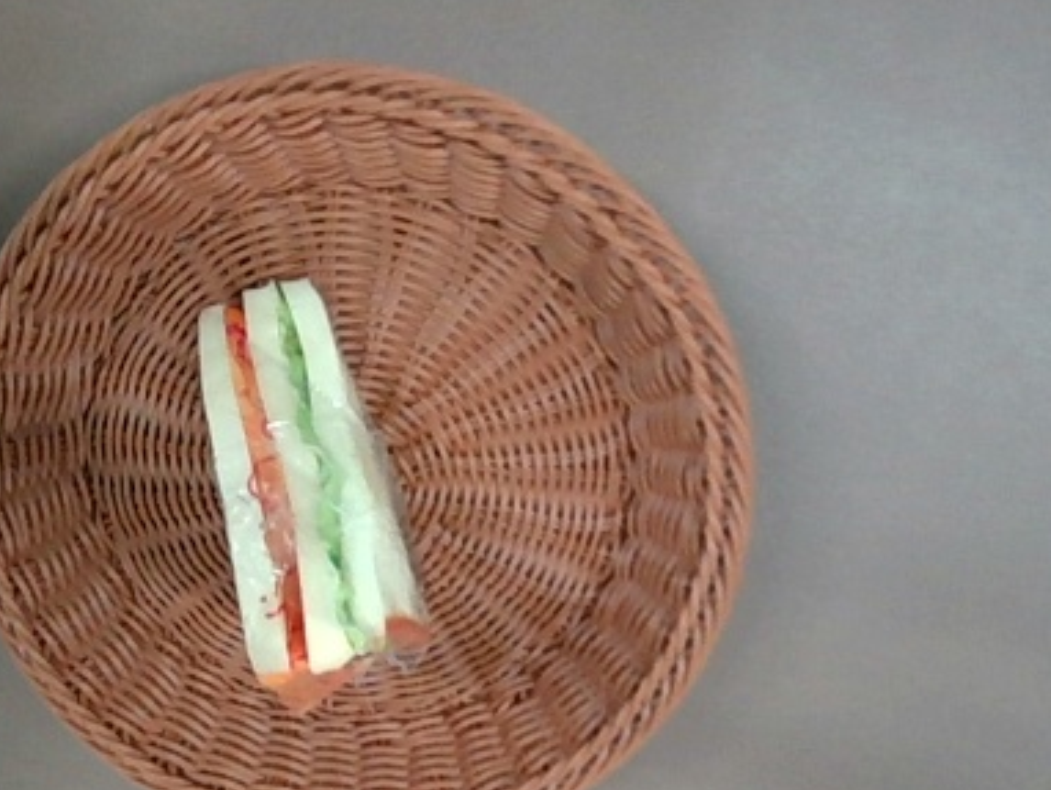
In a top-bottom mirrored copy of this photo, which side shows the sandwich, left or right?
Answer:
left
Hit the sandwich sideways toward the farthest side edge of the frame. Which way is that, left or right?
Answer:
right
